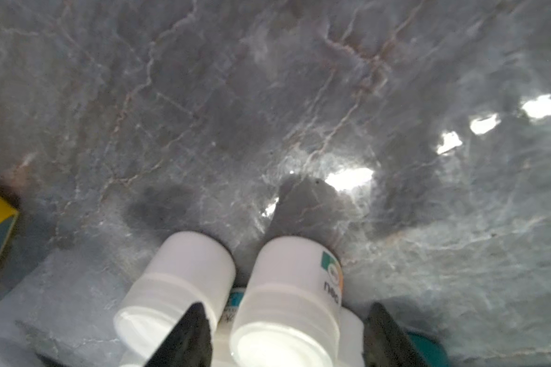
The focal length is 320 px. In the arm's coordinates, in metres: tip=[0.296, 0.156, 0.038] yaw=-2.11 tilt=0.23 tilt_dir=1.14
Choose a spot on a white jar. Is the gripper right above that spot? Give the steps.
White jar: at (286, 332)
Where the gripper would land: (283, 325)
Error right in the image: about 0.001 m
Error up in the image: about 0.002 m
Image right, in the arm's axes = (cos(yaw), sin(yaw)) = (cos(-2.11), sin(-2.11)) = (-0.513, -0.858)
Image up, in the arm's axes = (-sin(yaw), cos(yaw)) = (0.858, -0.513)
Move = error right * image right + error up * image up = 0.001 * (-0.513, -0.858) + 0.002 * (0.858, -0.513) = (0.001, -0.002) m
New position = tip + move = (0.296, 0.156) + (0.001, -0.002) = (0.297, 0.154) m
Length of the move = sqrt(0.001^2 + (-0.002)^2) = 0.002 m
Lined up (within 0.02 m)? 0.002 < 0.02, so yes
